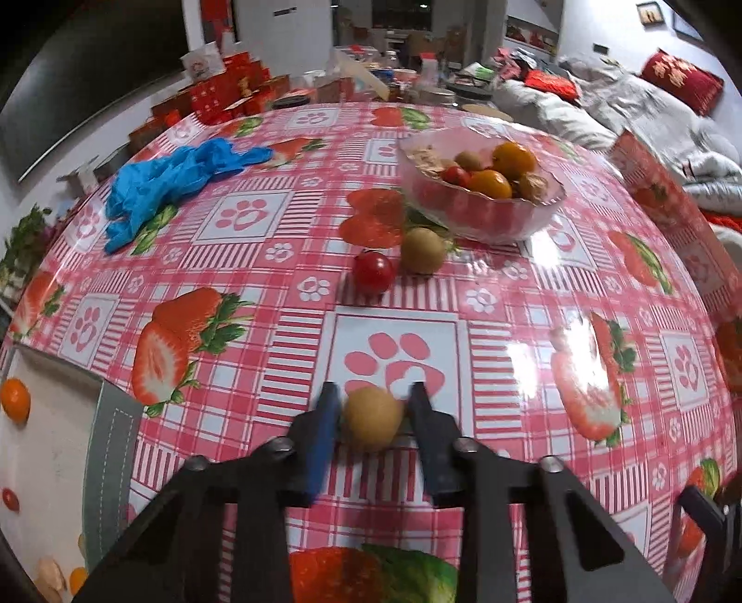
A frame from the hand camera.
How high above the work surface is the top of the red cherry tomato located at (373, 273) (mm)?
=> 19 millimetres
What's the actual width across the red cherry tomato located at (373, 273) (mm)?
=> 22 millimetres
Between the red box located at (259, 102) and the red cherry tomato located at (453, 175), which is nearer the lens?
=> the red cherry tomato
